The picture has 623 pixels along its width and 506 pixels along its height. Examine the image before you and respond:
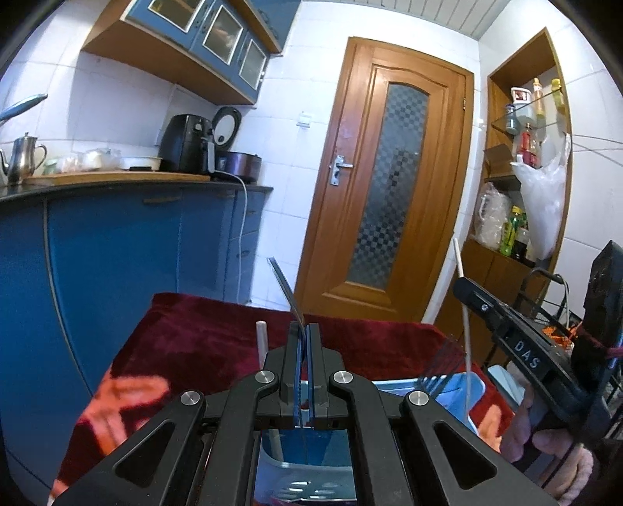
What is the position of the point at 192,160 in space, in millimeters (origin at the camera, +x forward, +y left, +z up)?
(882, 490, 455)

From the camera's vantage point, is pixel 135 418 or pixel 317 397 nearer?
pixel 317 397

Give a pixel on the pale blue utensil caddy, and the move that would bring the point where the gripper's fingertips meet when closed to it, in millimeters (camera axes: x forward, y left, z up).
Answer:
[460, 393], offset (40, -146, -86)

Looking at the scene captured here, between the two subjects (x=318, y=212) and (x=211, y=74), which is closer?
(x=211, y=74)

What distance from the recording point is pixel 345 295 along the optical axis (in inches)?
58.05

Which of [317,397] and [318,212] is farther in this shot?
[318,212]

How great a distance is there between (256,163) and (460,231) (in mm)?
1252

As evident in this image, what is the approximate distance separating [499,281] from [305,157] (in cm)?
120.0

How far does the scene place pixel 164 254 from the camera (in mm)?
663

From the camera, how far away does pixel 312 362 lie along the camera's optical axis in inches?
3.50

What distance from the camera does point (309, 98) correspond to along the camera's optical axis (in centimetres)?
119.7

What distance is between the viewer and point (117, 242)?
0.459m

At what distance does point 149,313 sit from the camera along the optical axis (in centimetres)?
32.5

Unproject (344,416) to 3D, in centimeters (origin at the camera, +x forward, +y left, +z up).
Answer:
(6.5, -1.2, -4.8)

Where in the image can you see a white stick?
(261, 343)

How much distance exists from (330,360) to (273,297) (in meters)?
1.537

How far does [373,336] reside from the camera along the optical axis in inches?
16.37

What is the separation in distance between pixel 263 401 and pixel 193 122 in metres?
1.100

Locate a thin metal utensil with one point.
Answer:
(286, 290)

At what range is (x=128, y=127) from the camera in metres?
0.729
